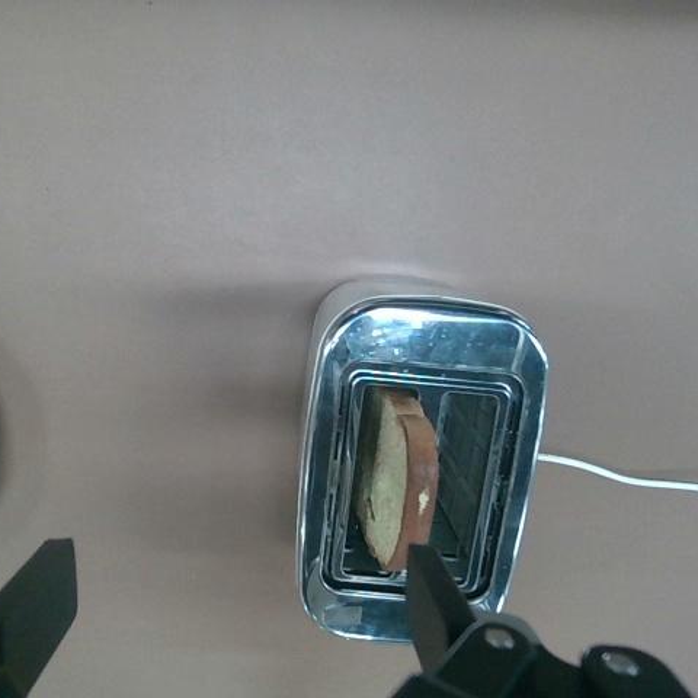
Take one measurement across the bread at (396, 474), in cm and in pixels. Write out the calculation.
True size: about 11.2 cm
Edges: (388, 569), (404, 391)
Size in the image = sqrt((404 - 388)^2 + (569 - 391)^2) = 179 px
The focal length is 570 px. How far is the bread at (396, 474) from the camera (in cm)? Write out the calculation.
Depth = focal length * true size / size in the image = 570 * 11.2 / 179 = 35.7 cm
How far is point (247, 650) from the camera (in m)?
0.614
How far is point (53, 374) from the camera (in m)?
0.563
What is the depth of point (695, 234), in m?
0.516
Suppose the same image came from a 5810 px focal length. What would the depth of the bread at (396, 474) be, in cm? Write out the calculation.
Depth = focal length * true size / size in the image = 5810 * 11.2 / 179 = 363.5 cm
